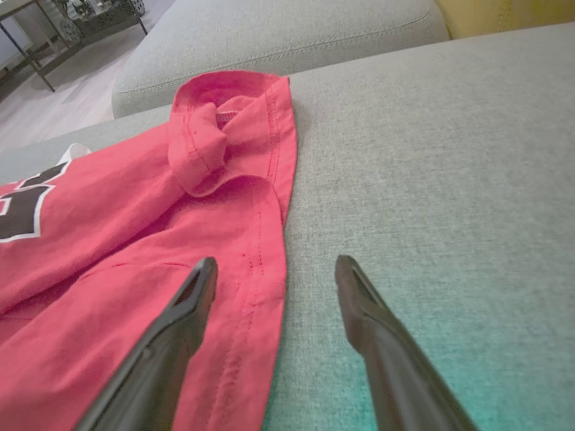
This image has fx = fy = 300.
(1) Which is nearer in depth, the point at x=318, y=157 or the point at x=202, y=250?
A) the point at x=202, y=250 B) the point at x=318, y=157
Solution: A) the point at x=202, y=250
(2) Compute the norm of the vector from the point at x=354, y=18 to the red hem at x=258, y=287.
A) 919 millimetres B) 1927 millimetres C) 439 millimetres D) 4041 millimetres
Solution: C) 439 millimetres
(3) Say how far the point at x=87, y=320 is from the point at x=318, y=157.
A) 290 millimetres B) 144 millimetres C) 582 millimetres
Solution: B) 144 millimetres
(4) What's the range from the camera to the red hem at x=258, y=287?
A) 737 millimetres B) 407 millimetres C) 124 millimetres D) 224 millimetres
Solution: C) 124 millimetres
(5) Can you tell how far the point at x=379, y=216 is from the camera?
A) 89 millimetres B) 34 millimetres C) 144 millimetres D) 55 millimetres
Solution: C) 144 millimetres
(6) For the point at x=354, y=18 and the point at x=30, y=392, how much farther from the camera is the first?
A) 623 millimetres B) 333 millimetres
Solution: B) 333 millimetres
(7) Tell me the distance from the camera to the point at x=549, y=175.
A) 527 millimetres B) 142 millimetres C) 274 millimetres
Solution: B) 142 millimetres
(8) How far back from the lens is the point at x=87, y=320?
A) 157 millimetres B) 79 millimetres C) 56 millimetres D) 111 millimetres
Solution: D) 111 millimetres
